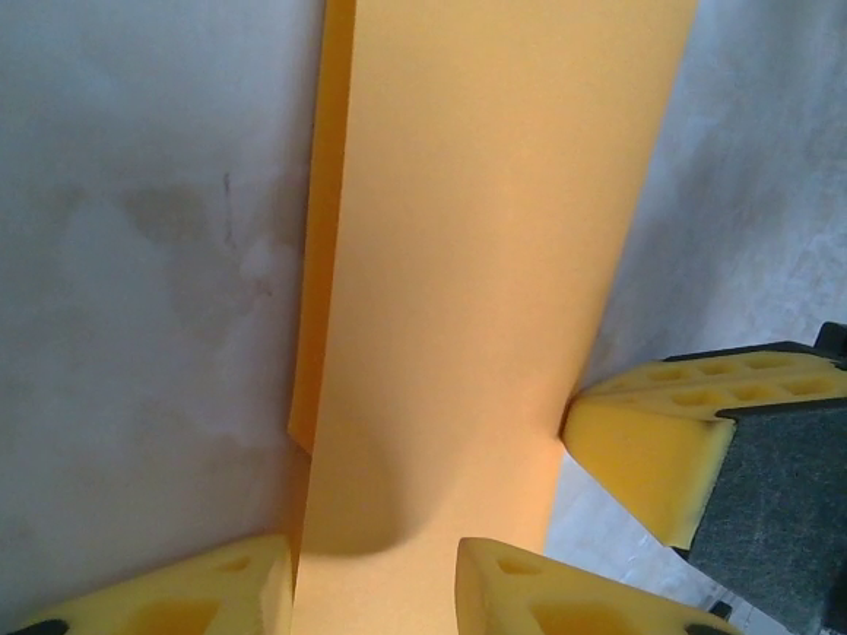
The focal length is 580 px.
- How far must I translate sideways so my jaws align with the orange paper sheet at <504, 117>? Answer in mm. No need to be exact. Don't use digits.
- Right: twenty-two millimetres.
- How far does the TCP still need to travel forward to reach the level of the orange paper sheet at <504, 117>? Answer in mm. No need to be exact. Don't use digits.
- Thirty-nine millimetres.
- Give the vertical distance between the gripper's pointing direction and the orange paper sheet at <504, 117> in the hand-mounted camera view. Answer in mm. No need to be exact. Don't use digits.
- Up: sixty-five millimetres.
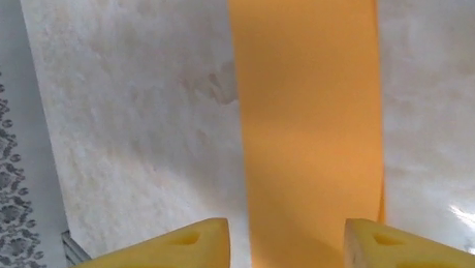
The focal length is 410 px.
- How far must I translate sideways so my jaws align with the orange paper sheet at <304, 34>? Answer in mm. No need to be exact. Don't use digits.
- Right: nine millimetres.
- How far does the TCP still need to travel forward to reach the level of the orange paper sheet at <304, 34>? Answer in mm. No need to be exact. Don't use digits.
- One hundred eighteen millimetres.
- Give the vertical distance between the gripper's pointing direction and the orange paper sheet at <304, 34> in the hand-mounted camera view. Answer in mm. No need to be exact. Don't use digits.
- Up: nine millimetres.
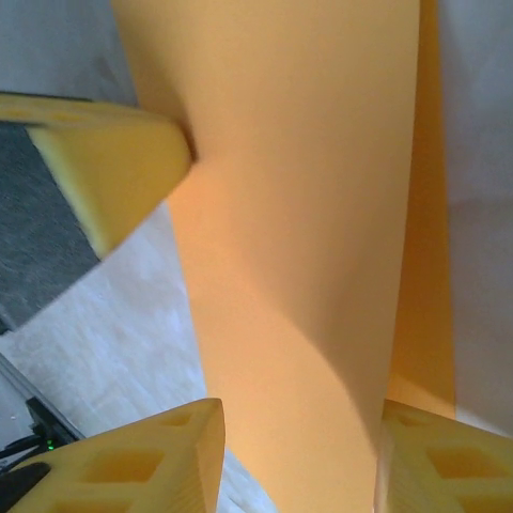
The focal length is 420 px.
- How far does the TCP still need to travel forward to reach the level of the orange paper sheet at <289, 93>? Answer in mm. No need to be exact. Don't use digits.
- Thirty-five millimetres.
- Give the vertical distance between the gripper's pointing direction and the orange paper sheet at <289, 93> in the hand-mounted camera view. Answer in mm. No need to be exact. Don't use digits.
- Up: sixty-five millimetres.
